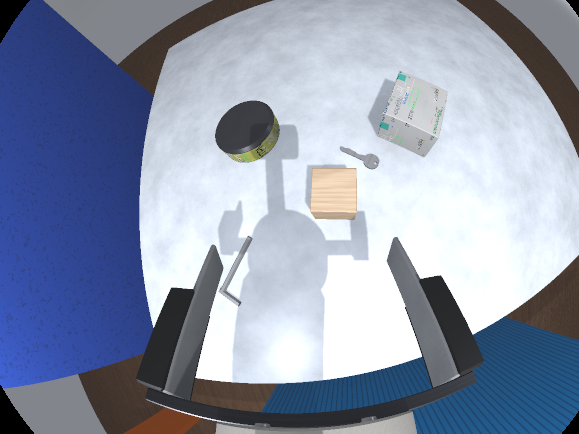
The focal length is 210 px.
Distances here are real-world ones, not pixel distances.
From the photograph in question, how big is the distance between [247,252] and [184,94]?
13.76 inches

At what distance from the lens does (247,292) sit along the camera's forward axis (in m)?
0.247

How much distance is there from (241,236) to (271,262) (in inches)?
2.00

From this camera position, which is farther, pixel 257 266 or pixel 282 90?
pixel 282 90

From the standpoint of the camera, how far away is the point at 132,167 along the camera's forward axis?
0.501m

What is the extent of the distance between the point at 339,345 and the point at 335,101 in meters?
0.316

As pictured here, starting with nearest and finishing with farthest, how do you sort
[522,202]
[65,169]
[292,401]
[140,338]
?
[522,202] < [65,169] < [140,338] < [292,401]

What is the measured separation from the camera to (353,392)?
48.2cm

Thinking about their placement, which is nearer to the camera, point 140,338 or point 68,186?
point 68,186

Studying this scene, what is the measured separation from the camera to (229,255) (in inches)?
10.30

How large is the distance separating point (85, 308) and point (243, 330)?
36.9cm

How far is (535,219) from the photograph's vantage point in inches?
6.31

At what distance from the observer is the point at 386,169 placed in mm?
233

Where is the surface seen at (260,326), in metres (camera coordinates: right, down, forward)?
(-0.036, 0.133, 0.236)

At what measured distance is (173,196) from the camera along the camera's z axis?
30.3 centimetres

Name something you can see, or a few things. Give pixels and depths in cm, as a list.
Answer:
- can (247,131): 24.7 cm
- block (334,193): 19.8 cm
- hex key (233,271): 25.0 cm
- box (413,114): 18.5 cm

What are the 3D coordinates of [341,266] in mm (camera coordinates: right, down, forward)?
(57, 55, 227)

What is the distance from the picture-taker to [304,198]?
0.823 feet
